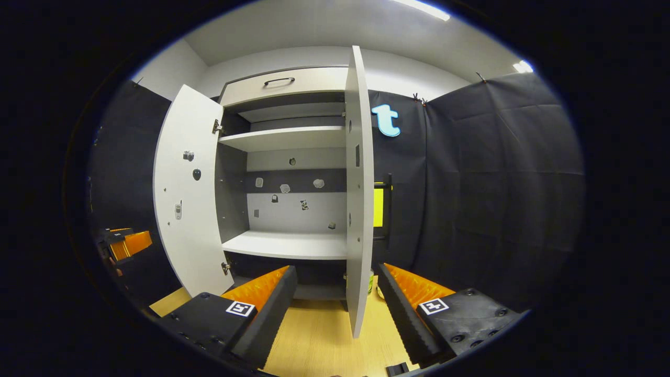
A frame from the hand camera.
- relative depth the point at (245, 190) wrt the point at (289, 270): 54.1 cm
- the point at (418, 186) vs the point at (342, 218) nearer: the point at (342, 218)
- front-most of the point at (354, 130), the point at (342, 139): the point at (354, 130)
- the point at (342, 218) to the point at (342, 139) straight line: 36.1 cm
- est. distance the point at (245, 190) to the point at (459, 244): 109.6 cm
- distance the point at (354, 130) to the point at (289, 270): 27.8 cm
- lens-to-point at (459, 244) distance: 65.6 cm
